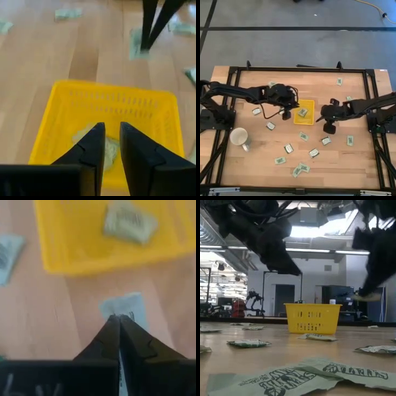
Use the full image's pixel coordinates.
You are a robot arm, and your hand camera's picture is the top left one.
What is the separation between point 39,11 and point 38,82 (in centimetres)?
21.6

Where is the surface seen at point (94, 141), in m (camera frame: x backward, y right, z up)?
(-0.077, -0.002, -0.019)

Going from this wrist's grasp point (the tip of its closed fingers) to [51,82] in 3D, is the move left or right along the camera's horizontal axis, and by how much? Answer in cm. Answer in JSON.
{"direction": "left", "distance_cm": 8.8}

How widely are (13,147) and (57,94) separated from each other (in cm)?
9.5

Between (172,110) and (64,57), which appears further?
(64,57)

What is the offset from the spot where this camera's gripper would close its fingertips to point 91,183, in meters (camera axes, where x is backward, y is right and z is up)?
(0.074, -0.010, 0.003)

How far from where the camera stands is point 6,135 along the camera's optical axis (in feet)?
0.806

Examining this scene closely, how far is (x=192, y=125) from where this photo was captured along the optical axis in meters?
0.258

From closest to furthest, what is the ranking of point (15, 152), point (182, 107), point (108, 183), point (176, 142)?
point (176, 142) → point (108, 183) → point (15, 152) → point (182, 107)

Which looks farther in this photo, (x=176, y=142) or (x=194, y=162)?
(x=194, y=162)

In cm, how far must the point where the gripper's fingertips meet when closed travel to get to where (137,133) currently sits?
2.2

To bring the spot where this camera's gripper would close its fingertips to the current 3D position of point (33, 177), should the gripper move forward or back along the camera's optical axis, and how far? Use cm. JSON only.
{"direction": "back", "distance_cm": 7.5}

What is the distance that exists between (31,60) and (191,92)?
0.286 metres

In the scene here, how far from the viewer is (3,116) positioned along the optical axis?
0.261 meters

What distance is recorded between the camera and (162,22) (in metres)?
0.205

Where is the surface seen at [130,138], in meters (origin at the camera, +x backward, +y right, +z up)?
(-0.084, 0.015, -0.019)

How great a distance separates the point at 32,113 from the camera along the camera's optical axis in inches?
10.43

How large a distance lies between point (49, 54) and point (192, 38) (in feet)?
0.965

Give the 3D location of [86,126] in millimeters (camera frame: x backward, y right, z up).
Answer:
(-249, -17, -40)

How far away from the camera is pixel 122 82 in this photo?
0.989ft

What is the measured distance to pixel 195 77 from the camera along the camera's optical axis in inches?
12.09

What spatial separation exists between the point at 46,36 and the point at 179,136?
311mm

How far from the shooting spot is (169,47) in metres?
0.350

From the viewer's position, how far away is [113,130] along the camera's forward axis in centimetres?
24.8

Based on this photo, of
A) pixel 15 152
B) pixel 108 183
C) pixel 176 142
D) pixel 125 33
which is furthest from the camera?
pixel 125 33

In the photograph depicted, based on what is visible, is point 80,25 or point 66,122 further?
point 80,25

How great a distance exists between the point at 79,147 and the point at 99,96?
169mm
